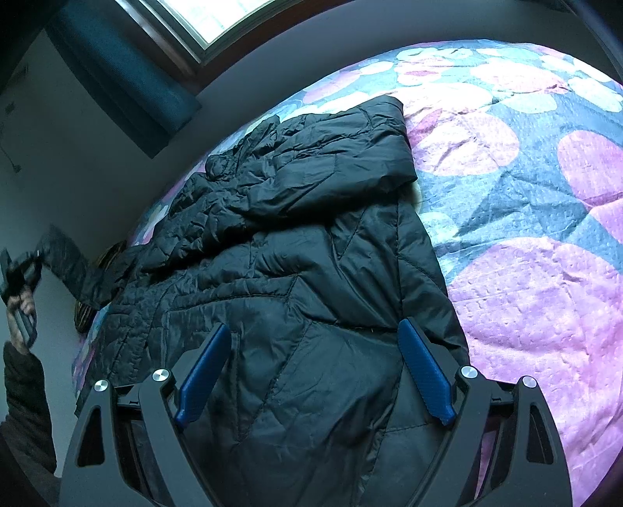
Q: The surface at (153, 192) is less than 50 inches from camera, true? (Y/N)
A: Y
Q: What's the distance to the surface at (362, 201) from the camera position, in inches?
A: approximately 6.3 inches
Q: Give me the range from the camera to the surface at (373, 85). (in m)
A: approximately 0.323 meters
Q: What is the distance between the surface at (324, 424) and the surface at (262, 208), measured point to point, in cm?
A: approximately 17.0 centimeters
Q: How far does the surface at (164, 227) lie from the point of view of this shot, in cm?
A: approximately 39.9 centimeters
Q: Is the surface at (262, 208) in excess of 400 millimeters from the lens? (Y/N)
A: N
